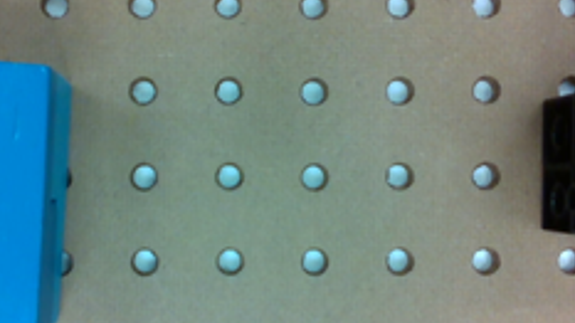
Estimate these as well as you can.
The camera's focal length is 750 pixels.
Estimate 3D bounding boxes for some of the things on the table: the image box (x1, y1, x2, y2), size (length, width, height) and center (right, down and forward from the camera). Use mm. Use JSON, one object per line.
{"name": "black plastic block", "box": [543, 96, 575, 165], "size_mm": [18, 2, 17], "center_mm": [76, -8, 224]}

